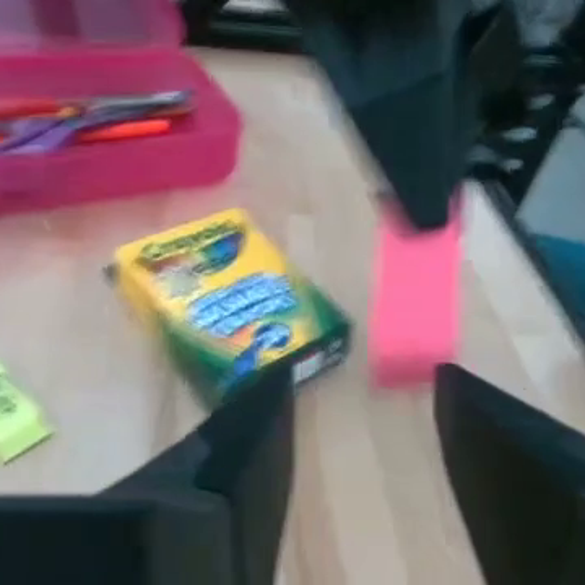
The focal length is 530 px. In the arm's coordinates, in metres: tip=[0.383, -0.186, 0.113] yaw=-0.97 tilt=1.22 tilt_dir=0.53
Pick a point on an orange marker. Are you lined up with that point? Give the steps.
Orange marker: at (129, 127)
Going straight down, the gripper lands: below the image
Offset right in the image: about -0.132 m
Offset up in the image: about 0.287 m
Image right, in the arm's axes = (cos(yaw), sin(yaw)) = (cos(-0.97), sin(-0.97)) = (0.565, -0.825)
Image up, in the arm's axes = (-sin(yaw), cos(yaw)) = (0.825, 0.565)
Move = offset right * image right + offset up * image up = -0.132 * (0.565, -0.825) + 0.287 * (0.825, 0.565) = (0.162, 0.271) m
Target = tip + move = (0.383, -0.186) + (0.162, 0.271) = (0.545, 0.085) m
Distance to move = sqrt(0.162^2 + 0.271^2) = 0.316 m
Lined up (within 0.02 m)? 0.316 >= 0.02, so no
